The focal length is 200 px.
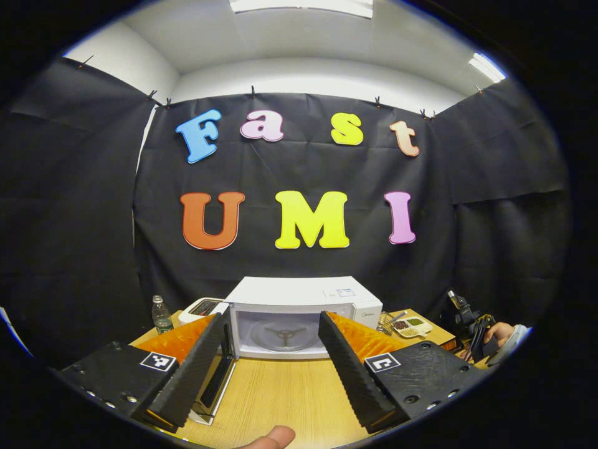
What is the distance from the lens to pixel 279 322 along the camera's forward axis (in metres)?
0.518

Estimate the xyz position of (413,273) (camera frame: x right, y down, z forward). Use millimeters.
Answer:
(583, 272, 859)

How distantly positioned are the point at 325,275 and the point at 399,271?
0.374 meters

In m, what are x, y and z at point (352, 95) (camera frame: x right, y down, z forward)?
(0.365, -0.906, 0.960)

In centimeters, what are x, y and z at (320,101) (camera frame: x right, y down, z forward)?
(14.3, -77.8, 91.3)

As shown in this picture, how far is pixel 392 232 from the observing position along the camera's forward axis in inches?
33.53

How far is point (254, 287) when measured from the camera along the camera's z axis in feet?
1.794

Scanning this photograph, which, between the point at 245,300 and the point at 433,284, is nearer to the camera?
the point at 245,300

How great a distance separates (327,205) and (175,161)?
76.2 centimetres

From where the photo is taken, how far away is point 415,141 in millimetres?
949

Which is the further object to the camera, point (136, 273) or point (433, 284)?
point (433, 284)

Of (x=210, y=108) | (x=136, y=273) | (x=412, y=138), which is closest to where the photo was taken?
(x=136, y=273)

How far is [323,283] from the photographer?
0.597 m

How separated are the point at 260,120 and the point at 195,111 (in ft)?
1.244

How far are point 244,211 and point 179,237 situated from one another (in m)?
0.328

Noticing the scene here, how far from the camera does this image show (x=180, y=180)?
0.789 metres

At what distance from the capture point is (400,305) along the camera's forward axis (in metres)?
0.842

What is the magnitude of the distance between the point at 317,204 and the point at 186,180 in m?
0.619

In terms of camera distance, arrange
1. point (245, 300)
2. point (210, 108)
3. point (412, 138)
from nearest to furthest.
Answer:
1. point (245, 300)
2. point (210, 108)
3. point (412, 138)

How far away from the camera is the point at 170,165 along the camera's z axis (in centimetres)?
77.8

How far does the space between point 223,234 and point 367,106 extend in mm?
1153

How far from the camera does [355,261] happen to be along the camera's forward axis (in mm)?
838
